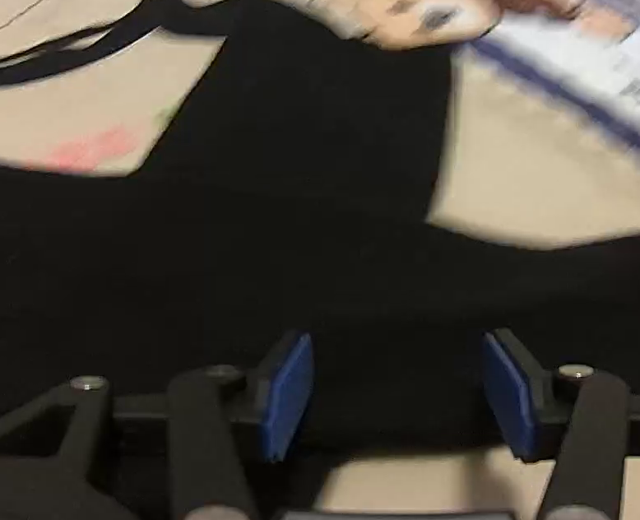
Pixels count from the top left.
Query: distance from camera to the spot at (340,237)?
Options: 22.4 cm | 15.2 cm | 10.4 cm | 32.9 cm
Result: 22.4 cm
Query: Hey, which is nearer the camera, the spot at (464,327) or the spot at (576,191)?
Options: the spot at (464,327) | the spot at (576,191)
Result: the spot at (464,327)
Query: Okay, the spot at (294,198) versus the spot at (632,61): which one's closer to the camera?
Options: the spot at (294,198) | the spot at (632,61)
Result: the spot at (294,198)
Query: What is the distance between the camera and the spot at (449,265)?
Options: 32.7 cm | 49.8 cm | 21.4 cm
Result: 21.4 cm
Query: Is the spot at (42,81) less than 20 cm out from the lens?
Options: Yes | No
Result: No
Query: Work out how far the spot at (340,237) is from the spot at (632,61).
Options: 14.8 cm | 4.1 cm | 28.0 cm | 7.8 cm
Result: 28.0 cm
